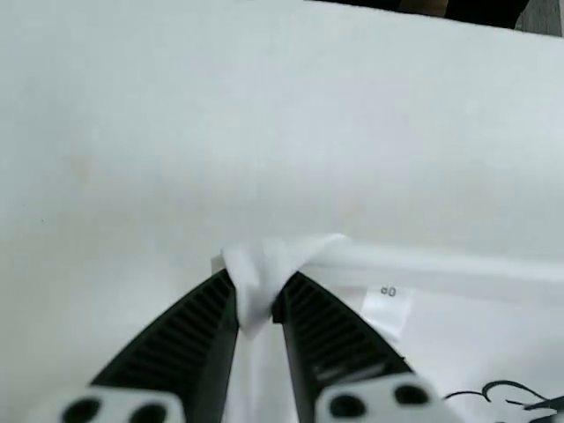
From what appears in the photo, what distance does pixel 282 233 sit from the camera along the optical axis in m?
0.256

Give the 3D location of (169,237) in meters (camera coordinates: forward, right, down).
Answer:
(0.256, -0.072, 0.017)

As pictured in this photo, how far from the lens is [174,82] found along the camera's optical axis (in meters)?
0.302

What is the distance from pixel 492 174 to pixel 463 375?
0.418ft

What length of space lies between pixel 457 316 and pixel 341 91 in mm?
175

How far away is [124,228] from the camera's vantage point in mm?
260

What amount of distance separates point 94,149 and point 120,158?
1.9 cm

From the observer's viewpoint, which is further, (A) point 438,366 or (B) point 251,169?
(B) point 251,169

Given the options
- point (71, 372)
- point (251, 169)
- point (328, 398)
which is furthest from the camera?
point (251, 169)

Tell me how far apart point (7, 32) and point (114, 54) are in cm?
9.7

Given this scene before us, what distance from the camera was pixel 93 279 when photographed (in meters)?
0.245

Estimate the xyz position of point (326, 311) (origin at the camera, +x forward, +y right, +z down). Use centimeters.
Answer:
(10.6, 1.2, 2.7)

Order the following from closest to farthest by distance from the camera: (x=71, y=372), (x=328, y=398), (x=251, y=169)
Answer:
(x=328, y=398) < (x=71, y=372) < (x=251, y=169)

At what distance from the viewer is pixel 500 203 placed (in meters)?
0.254

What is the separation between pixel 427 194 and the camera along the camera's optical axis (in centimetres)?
25.8

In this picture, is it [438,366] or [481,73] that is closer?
[438,366]

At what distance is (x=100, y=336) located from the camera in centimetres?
23.2

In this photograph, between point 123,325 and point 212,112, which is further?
point 212,112

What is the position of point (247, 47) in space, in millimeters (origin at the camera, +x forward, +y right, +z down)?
(309, -27, -127)

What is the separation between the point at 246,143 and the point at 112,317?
14.2 centimetres

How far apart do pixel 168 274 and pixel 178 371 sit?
0.166 m

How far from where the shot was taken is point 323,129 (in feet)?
0.936

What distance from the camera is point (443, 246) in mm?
244
